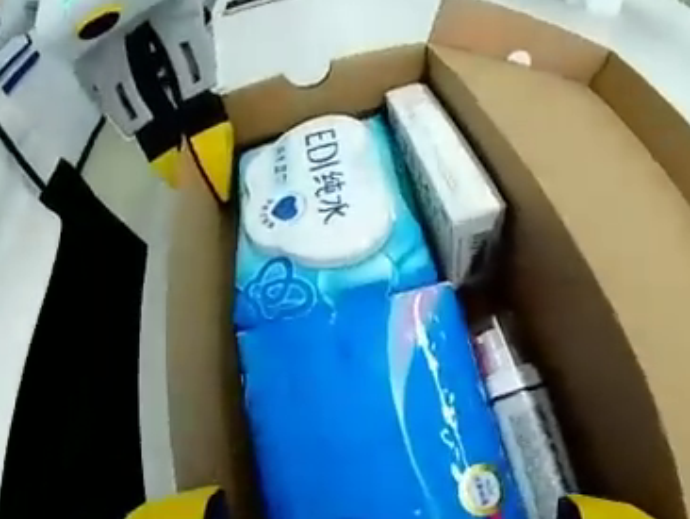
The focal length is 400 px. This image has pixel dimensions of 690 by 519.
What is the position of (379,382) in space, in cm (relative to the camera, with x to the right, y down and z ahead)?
(1.3, 4.5, 14.1)

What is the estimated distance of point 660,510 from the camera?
0.08 meters

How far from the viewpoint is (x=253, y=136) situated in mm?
251

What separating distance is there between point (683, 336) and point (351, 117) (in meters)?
0.21

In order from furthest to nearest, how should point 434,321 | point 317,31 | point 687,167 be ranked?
1. point 317,31
2. point 687,167
3. point 434,321

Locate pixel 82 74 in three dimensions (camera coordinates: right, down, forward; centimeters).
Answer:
(-14.9, -11.1, 17.2)

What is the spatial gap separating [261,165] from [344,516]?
187 mm

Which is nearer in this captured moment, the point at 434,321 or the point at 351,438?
the point at 351,438

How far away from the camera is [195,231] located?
0.638 ft

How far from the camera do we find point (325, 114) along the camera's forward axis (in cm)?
25.0

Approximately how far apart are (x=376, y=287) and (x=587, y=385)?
99 mm

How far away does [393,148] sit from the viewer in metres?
0.24

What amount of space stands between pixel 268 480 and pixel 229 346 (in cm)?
7.6

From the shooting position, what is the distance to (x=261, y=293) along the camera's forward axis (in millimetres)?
183

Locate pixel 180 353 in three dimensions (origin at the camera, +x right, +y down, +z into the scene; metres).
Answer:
(-0.065, 0.035, 0.143)

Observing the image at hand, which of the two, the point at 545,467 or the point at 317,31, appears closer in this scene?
the point at 545,467

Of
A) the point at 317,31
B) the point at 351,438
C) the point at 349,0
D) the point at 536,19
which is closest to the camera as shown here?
the point at 351,438

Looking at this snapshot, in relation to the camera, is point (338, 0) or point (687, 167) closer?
point (687, 167)

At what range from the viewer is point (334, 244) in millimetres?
181

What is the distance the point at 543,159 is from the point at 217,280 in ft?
0.56

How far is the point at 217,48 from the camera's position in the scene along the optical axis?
513 mm

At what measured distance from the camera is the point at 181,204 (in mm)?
188

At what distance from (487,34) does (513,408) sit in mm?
233
